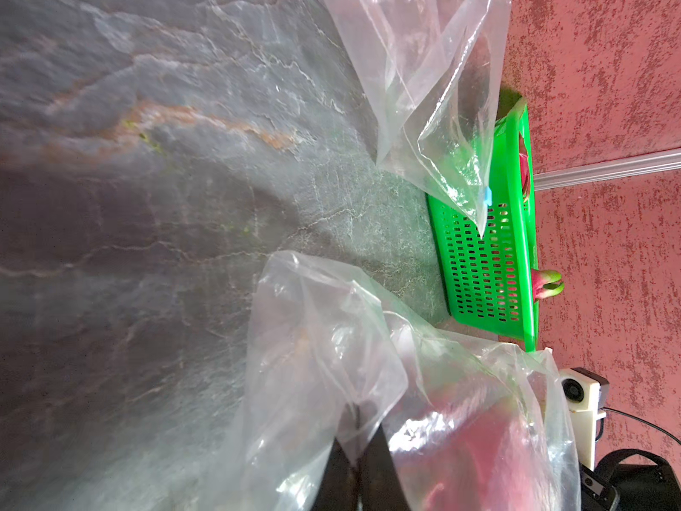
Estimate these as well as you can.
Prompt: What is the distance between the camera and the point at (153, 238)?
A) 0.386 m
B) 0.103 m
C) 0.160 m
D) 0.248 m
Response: B)

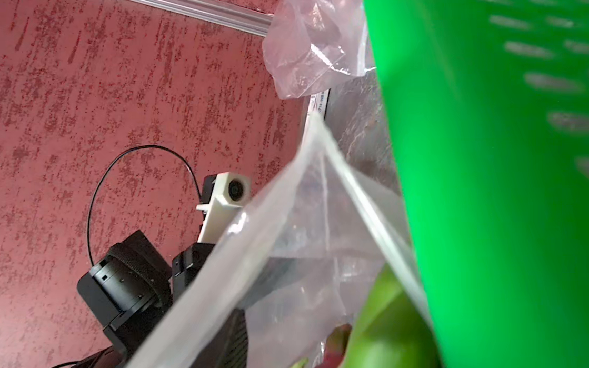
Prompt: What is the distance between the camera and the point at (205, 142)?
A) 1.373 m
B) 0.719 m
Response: B)

